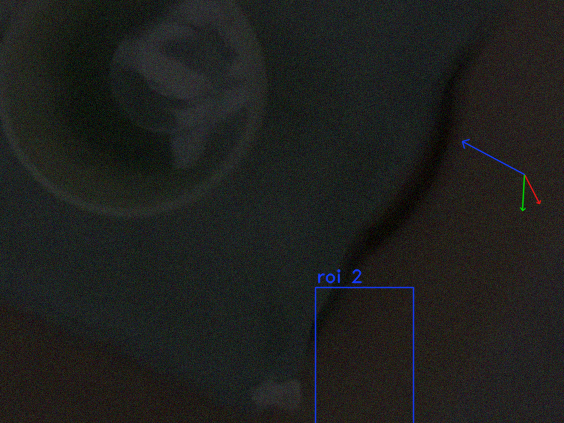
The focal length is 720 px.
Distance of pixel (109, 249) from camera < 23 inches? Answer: Yes.
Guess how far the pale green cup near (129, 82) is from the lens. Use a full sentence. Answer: Looking through the camera, the pale green cup near (129, 82) is about 15.2 inches away.
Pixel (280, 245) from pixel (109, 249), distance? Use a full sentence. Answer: Pixel (109, 249) lies at a distance from pixel (280, 245) of about 3.7 inches.
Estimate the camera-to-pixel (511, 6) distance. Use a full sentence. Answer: Pixel (511, 6) appears at a camera distance of 15.6 inches.
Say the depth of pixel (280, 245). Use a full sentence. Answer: Pixel (280, 245) appears at a camera distance of 15.8 inches.
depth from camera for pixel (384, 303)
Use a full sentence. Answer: Looking through the camera, pixel (384, 303) is about 16.9 inches away.
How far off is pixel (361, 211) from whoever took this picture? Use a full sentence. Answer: The distance between the lens and pixel (361, 211) is 15.7 inches.
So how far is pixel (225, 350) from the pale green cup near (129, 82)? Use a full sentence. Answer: The real-world distance between pixel (225, 350) and the pale green cup near (129, 82) is approximately 6.3 inches.
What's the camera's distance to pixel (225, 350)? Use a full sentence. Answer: Seen from the camera, pixel (225, 350) lies at a depth of 15.7 inches.
